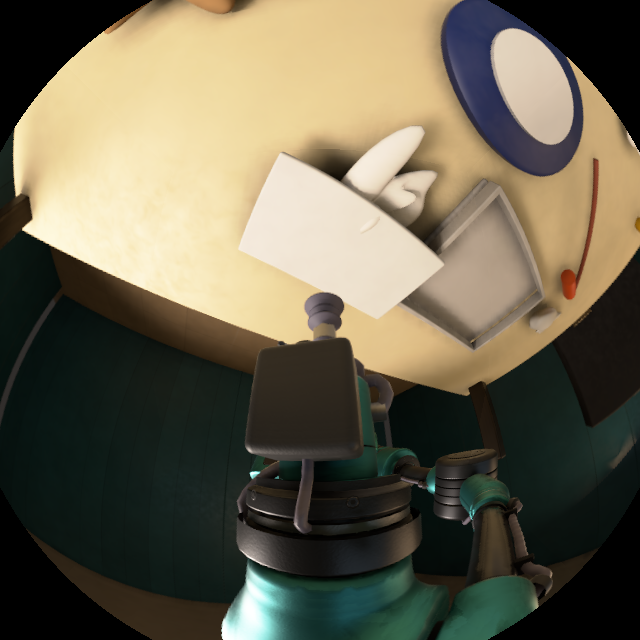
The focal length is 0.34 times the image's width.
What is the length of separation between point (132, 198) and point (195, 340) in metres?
1.899

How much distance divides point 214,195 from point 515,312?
52.1 centimetres

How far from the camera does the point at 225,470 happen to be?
1497 millimetres

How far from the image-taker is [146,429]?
130.0 cm

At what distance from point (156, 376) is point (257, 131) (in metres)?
2.233

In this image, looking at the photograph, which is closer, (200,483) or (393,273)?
(393,273)

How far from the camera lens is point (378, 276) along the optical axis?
232 mm

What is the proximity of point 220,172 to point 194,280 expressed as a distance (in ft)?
0.535

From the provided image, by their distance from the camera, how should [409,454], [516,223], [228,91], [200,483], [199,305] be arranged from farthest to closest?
[200,483], [409,454], [199,305], [516,223], [228,91]

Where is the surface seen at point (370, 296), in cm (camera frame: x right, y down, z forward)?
(6.1, -2.8, 25.7)

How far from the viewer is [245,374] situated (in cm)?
221.0

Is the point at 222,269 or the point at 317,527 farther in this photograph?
the point at 222,269

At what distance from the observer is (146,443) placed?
4.032ft

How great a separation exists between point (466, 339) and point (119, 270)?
0.666 metres

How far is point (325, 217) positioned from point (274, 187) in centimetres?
5.5

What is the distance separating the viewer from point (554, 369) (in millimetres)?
1086

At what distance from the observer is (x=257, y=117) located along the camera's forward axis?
133 mm

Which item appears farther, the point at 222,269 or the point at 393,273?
the point at 222,269

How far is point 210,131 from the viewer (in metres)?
0.136

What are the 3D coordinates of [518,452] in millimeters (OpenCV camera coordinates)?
(1786, 1192, 1102)

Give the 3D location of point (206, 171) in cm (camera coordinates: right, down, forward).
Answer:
(-11.8, -15.5, 16.8)

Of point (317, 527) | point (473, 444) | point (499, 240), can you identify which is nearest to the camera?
point (317, 527)

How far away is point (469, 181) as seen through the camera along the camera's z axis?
0.556 ft
